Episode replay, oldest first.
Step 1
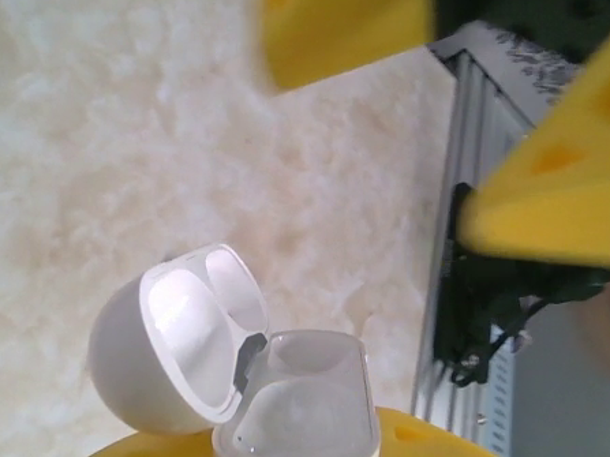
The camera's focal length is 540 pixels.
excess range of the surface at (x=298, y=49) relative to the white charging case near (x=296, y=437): 59 mm
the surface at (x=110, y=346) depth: 61 mm
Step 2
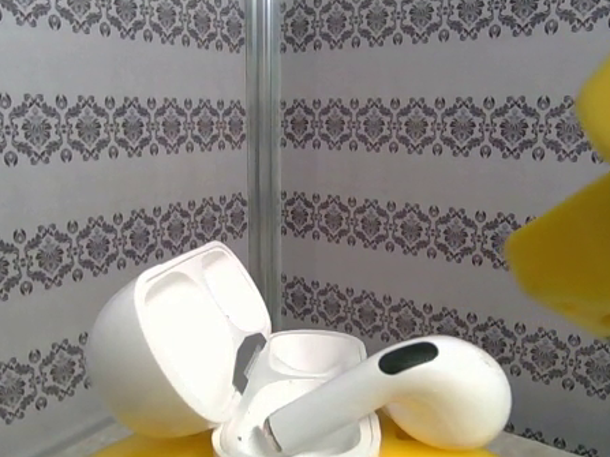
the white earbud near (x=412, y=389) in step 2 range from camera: 67 mm
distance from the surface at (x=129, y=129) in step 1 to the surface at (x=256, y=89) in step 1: 118 mm
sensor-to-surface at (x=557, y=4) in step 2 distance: 570 mm
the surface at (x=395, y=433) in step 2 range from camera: 76 mm
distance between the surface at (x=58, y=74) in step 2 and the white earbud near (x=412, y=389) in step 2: 586 mm
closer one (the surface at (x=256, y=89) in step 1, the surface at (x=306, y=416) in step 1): the surface at (x=306, y=416) in step 1
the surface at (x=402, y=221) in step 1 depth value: 480 mm
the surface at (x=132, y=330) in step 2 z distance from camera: 59 mm
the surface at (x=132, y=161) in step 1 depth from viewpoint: 320 mm
